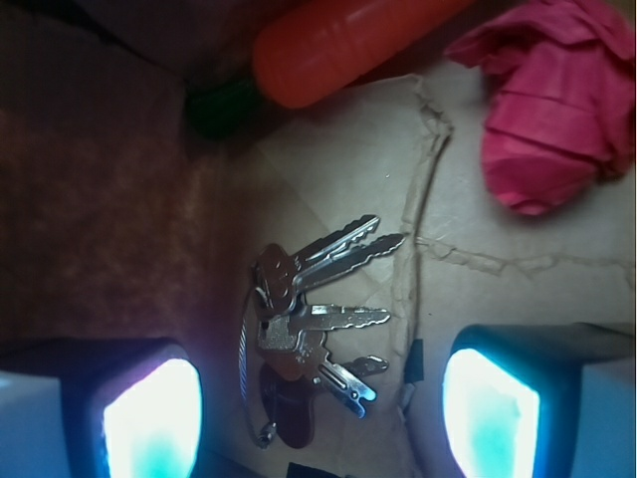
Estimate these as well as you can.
### Work out whether the spot at <62, 67> or the spot at <292, 428> is the more distant one.
spot at <292, 428>

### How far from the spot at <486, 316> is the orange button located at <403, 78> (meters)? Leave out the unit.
not found

### At which pixel can you see any silver keys, and how far away, in meters?
<309, 329>, 0.122 meters

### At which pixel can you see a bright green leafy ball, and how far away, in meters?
not in view

